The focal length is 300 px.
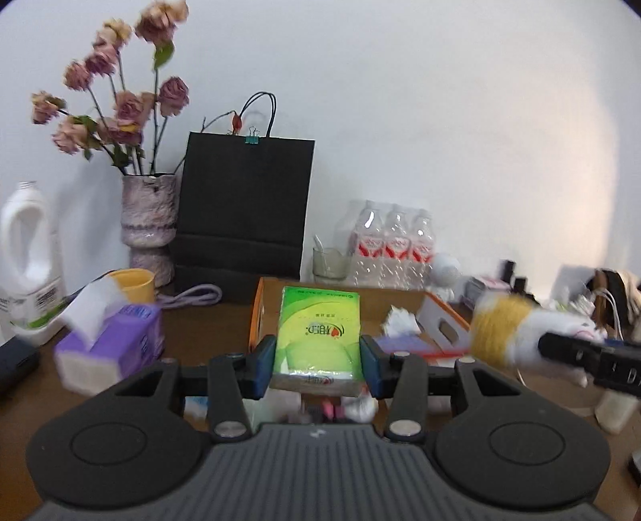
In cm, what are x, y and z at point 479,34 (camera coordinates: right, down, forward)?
(44.2, -64.7, 54.4)

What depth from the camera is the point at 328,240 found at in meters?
0.690

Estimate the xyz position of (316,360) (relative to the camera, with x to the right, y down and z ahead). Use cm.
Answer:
(-0.2, 4.5, 14.2)

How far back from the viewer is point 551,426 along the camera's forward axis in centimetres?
4.7

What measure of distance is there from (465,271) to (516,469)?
0.781 metres

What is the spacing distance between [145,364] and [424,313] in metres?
0.501

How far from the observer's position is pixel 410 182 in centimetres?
66.1

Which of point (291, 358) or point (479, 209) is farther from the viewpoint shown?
point (479, 209)

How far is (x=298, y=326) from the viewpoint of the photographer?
0.513 ft

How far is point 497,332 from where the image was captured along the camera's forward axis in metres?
0.193

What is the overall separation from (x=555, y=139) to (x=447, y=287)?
0.606 m

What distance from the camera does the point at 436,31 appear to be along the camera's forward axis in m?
0.545

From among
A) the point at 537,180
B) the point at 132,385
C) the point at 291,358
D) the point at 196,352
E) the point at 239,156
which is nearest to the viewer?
the point at 132,385

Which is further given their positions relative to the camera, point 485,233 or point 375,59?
point 485,233

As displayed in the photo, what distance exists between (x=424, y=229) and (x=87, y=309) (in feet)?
2.162

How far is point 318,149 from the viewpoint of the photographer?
628mm

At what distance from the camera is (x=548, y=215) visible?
705 millimetres

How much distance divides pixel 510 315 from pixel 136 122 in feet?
1.918

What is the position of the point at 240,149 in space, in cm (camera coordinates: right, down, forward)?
(-15.2, -22.8, 52.4)

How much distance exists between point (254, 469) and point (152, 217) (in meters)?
0.598

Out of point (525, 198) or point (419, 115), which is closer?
point (419, 115)

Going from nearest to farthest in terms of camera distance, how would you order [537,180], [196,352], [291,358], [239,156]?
1. [291,358]
2. [196,352]
3. [239,156]
4. [537,180]

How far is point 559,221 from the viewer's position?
714 millimetres
